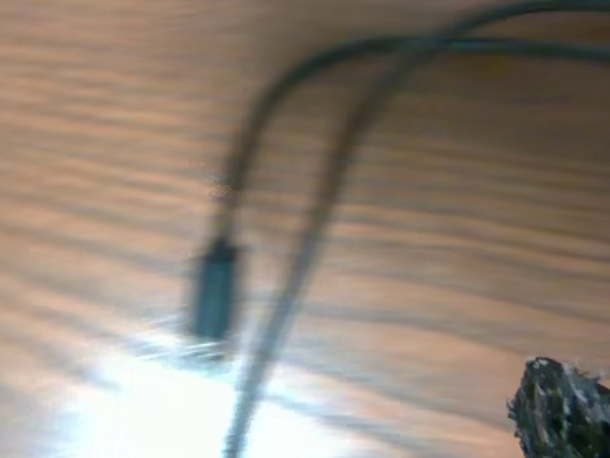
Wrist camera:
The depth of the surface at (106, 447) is 7.3in.
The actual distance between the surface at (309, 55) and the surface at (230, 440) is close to 5.3in.
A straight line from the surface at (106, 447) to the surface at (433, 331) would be 4.8in long.
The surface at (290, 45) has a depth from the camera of 7.2in.
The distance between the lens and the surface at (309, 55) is 7.1in.
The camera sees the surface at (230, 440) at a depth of 7.3in.
